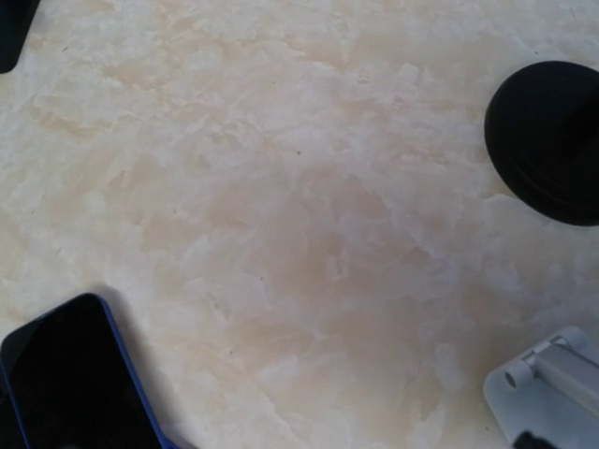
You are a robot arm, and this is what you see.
Please tell me the depth of pixel x=343, y=304 as seen from the camera. No need to be exact. 25 centimetres.
is pixel x=105, y=293 more distant from the lens than pixel x=395, y=35
Return a boolean. False
Distance from pixel x=343, y=304 to pixel x=395, y=35? No need to be exact. 19 centimetres.
What's the camera depth reading for pixel x=482, y=381? No need to be exact. 23 centimetres.
